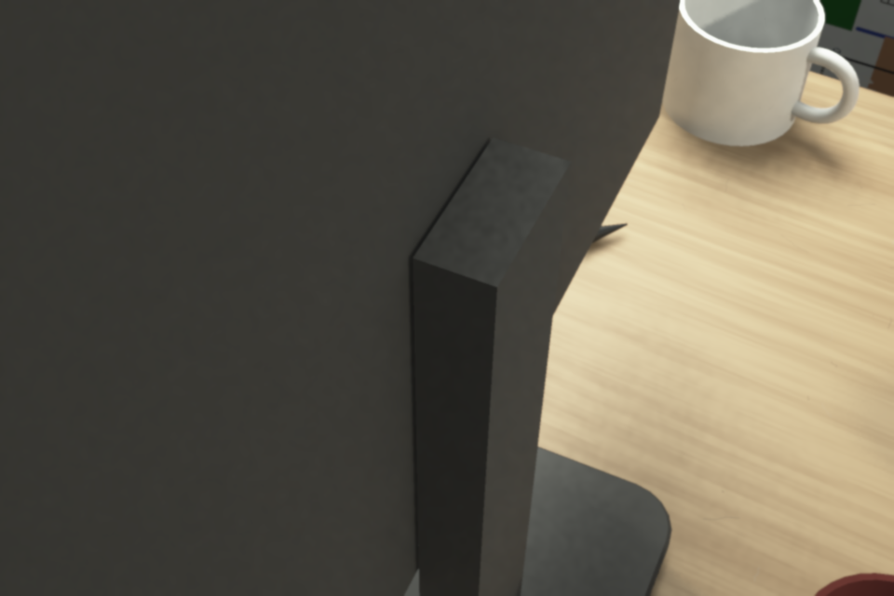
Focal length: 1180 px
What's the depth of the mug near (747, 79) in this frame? 28.9 inches
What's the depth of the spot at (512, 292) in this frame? 13.0 inches
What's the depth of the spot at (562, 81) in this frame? 16.3 inches
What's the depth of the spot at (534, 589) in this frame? 21.7 inches
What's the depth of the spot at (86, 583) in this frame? 8.4 inches
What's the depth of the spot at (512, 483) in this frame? 17.0 inches
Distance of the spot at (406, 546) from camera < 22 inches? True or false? true
